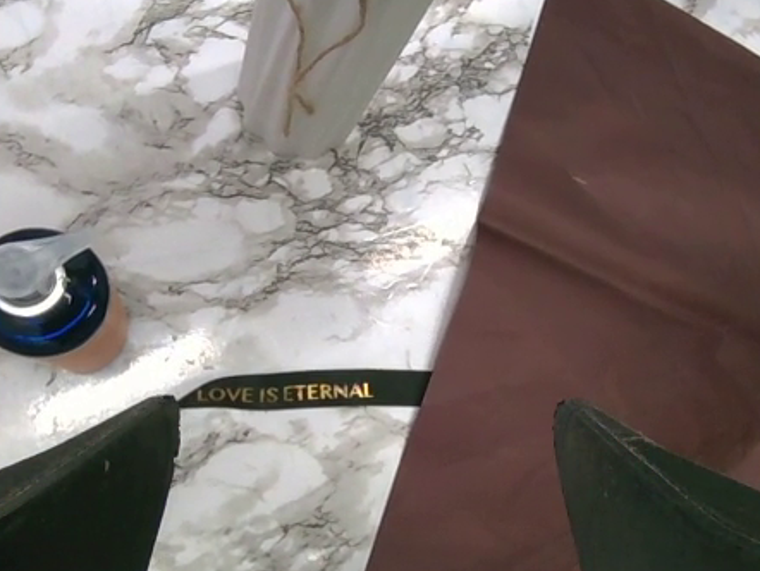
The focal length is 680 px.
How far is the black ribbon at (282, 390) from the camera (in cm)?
45.3
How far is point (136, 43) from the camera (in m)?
0.438
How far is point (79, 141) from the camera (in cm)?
42.0
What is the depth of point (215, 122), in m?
0.448
